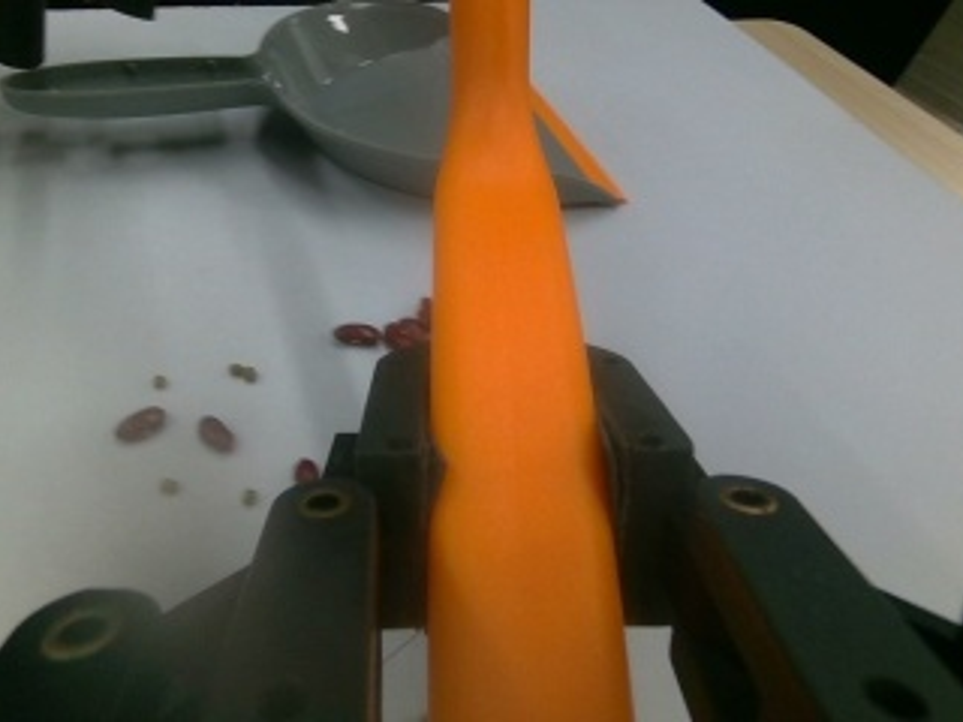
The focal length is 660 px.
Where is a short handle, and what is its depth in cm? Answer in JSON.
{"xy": [157, 85], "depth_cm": 27.5}
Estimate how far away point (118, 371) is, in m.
0.218
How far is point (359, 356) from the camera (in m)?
0.229
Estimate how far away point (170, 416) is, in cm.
20.7
